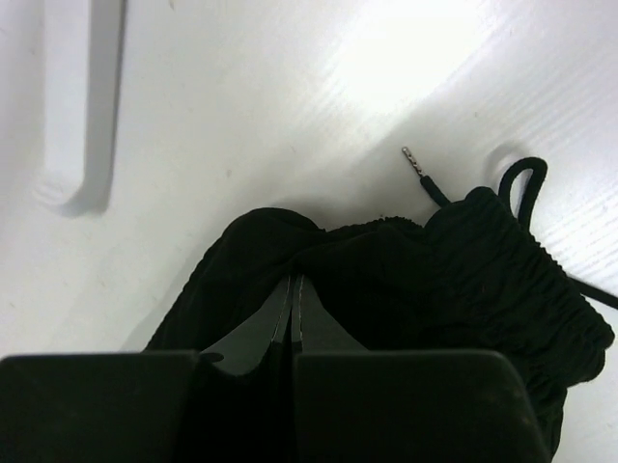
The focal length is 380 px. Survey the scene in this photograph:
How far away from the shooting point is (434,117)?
180 mm

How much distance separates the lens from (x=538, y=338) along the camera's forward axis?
0.15 meters

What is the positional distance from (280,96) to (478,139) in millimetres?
99

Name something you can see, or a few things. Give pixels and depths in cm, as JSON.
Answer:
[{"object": "trousers", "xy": [463, 280], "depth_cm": 15.3}]

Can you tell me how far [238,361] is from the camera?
0.07 meters

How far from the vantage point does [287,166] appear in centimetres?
20.4

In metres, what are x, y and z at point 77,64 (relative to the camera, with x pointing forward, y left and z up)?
(0.194, 0.120, 0.086)

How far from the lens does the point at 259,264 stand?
16.8cm

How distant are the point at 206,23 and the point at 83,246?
165 millimetres

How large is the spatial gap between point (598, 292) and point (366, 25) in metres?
0.17

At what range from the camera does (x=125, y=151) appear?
226 mm

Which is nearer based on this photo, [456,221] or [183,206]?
[456,221]

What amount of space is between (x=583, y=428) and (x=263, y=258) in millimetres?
199

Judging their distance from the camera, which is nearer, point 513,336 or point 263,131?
point 513,336

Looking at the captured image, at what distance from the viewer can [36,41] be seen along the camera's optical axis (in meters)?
0.23

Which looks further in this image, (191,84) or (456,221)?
(191,84)

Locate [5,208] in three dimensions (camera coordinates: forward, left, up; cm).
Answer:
(26.5, 21.5, 1.6)

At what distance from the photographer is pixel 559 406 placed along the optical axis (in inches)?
6.01
